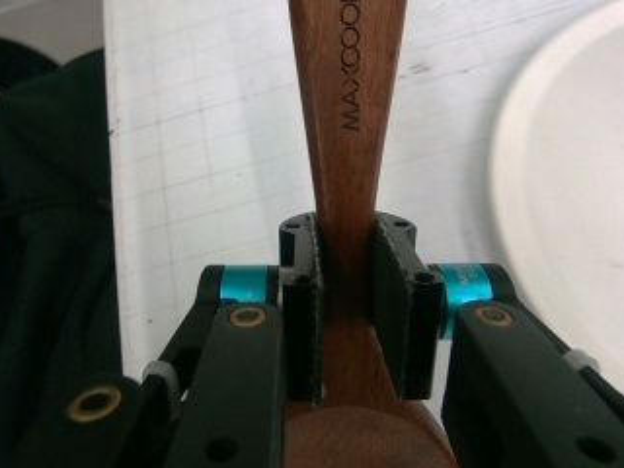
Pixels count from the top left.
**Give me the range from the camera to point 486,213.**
17.8 cm

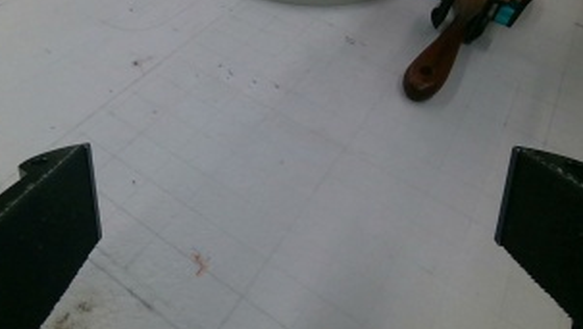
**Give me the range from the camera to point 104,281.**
17.2 cm

